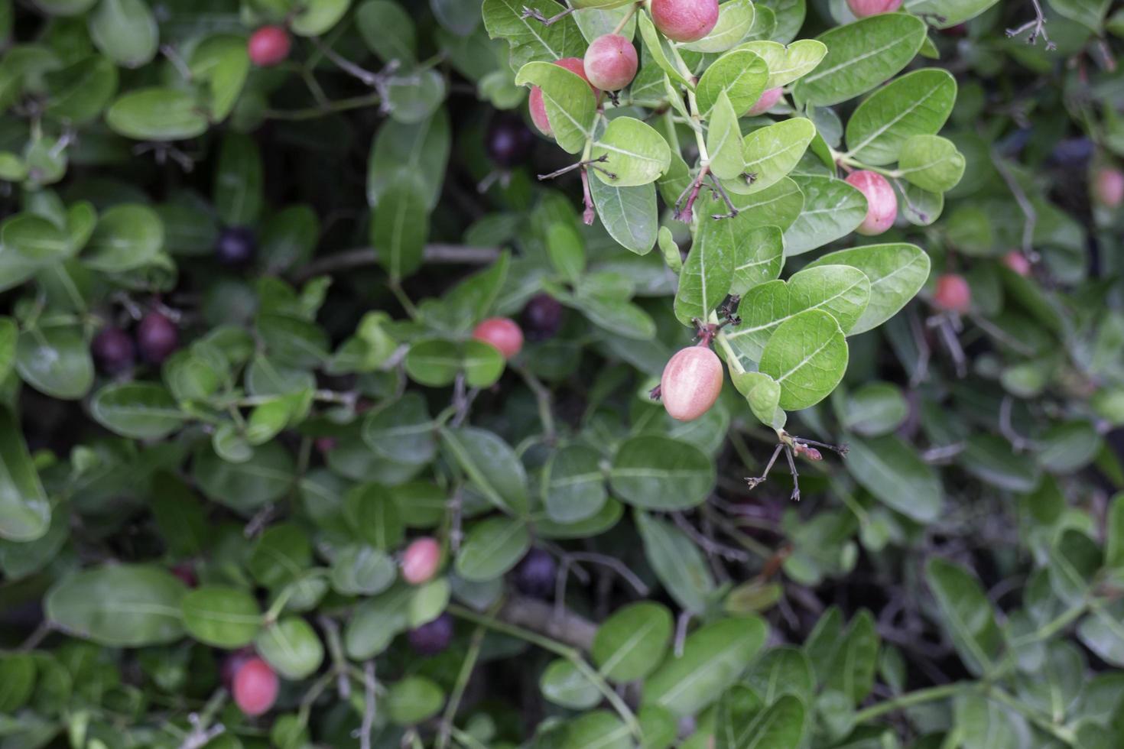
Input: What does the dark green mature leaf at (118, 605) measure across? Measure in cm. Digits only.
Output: 3.2
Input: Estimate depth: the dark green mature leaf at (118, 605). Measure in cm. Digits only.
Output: 57.9
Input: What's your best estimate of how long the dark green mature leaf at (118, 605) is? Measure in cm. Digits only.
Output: 5.4
